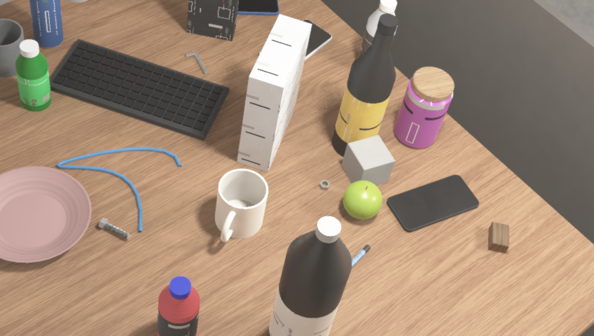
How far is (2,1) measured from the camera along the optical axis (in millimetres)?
2637

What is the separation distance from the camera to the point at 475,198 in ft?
5.119

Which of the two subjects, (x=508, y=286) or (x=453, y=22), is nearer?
(x=508, y=286)

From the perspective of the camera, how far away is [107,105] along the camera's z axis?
5.148 ft

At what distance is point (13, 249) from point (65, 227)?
8.7 centimetres

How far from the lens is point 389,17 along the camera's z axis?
54.33 inches

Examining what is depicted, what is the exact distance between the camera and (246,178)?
1.445 m

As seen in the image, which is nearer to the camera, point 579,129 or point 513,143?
point 579,129

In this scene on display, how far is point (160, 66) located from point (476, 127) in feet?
2.357

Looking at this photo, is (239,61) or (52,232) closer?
(52,232)

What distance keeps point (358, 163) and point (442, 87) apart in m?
0.197

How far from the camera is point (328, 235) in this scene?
1.096 m

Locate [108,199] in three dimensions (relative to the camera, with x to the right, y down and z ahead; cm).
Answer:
(-30.9, 5.2, 146.0)

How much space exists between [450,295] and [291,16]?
2.227 feet

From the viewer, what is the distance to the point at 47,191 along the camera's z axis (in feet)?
4.741

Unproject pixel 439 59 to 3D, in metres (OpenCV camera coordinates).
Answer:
(0.310, -0.237, 1.935)

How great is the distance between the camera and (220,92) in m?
1.620
